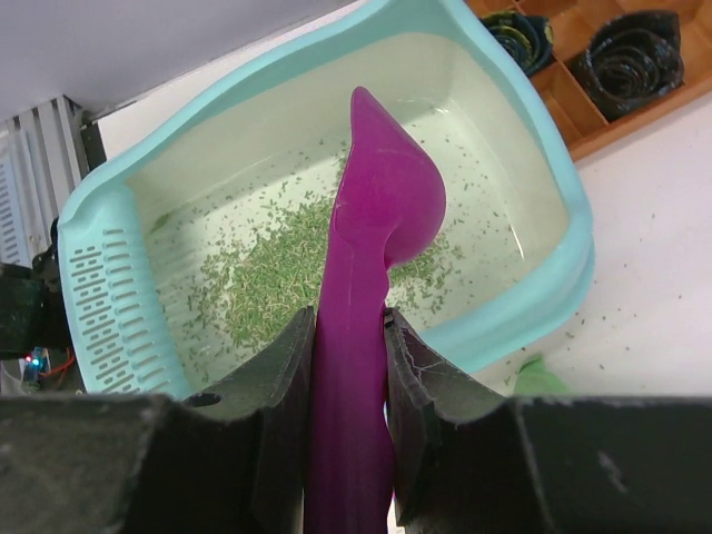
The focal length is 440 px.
> Need depth of the spot at (642, 337) from the camera.
It's roughly 41.4 centimetres from the lens.
> Need depth of the spot at (348, 102) from the camera.
It's roughly 47.6 centimetres from the lens.
> Need depth of the spot at (425, 27) from the camera.
It's roughly 37.0 centimetres from the lens.
> Need depth of the spot at (31, 85) from the camera.
It's roughly 55.5 centimetres from the lens.
